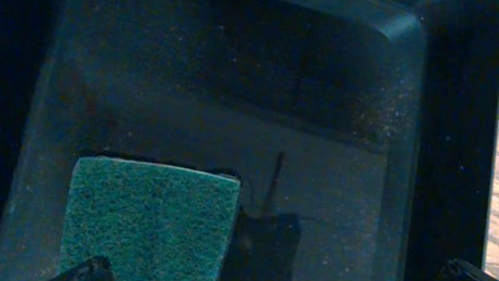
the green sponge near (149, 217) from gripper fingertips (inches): 2.1
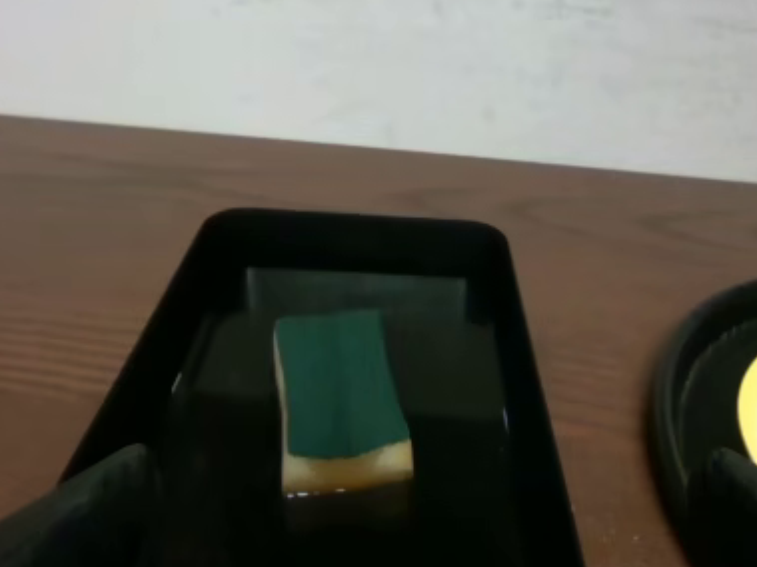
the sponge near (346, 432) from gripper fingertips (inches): 7.5
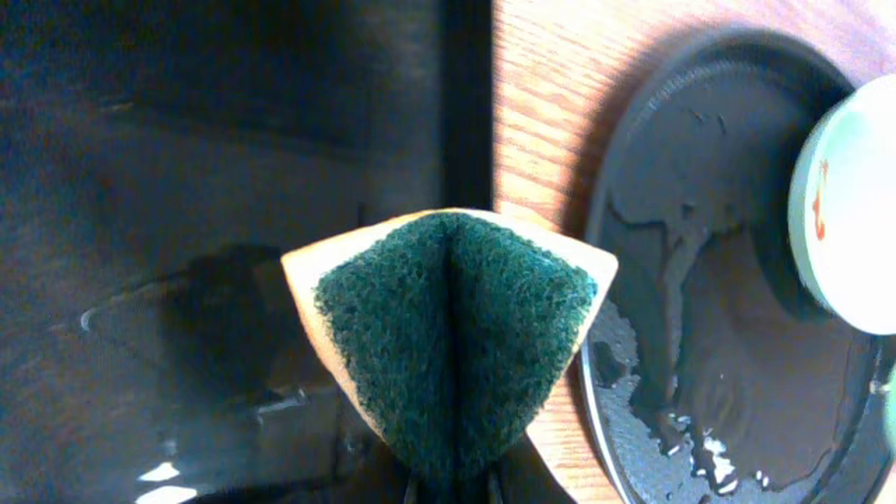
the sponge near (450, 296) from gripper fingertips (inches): 1.3
